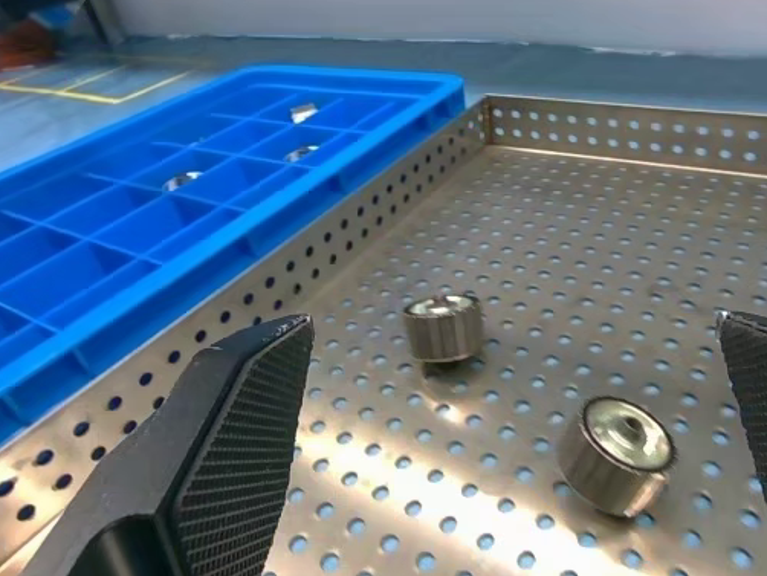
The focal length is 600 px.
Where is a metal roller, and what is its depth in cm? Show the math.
Position in the image: (616, 454)
Edges: (571, 424), (661, 487)
Size in pixels = sqrt((661 - 571)^2 + (487 - 424)^2) = 110 px
Real size: about 3.6 cm
Distance = focal length * real size / size in pixels = 600 * 3.6 / 110 = 19.6 cm
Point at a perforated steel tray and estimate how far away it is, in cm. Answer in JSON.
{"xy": [599, 234], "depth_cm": 37.0}
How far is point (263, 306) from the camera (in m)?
0.326
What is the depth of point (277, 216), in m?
0.337
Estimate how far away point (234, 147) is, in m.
0.519
